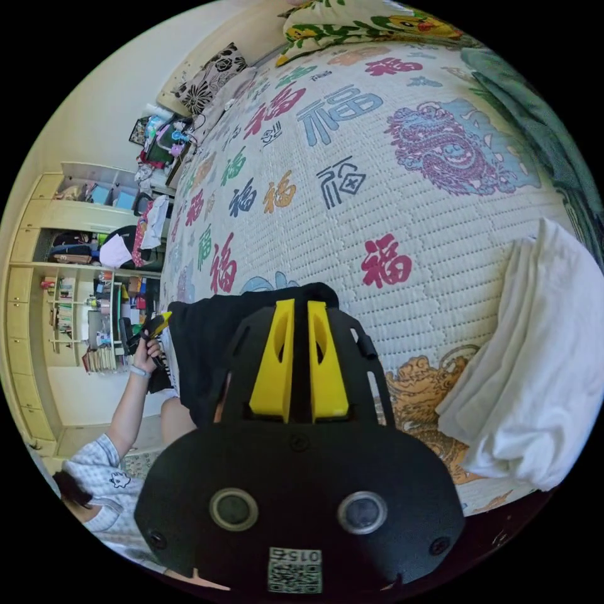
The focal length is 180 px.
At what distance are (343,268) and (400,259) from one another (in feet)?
0.160

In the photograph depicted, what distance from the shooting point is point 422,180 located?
4.12 inches

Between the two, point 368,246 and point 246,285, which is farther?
point 246,285

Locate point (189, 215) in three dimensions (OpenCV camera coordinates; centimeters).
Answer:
(-35.3, -28.4, 44.0)

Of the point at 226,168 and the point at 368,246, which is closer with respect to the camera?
the point at 368,246

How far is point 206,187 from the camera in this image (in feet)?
1.230

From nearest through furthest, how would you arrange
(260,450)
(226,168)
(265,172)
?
1. (260,450)
2. (265,172)
3. (226,168)

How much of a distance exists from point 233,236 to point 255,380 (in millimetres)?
250

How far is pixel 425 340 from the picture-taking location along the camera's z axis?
0.358 feet

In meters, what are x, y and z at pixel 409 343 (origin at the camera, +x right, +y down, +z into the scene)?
(0.079, 0.027, 0.116)

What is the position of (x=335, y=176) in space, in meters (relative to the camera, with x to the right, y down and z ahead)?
(0.034, -0.135, 0.152)

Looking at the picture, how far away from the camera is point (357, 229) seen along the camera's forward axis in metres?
0.142

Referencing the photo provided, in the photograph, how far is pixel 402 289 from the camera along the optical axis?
12.1 cm

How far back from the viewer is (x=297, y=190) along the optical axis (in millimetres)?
181

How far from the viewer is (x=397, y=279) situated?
12.3 cm

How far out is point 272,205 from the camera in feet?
0.673

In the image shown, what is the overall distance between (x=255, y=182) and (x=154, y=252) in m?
1.316

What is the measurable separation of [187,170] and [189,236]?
2.125 ft

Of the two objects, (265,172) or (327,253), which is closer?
(327,253)

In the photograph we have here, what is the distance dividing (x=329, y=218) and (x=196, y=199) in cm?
48.8

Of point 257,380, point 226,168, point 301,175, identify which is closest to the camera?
point 257,380

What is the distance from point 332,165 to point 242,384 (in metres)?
0.211

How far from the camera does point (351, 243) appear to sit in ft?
0.476
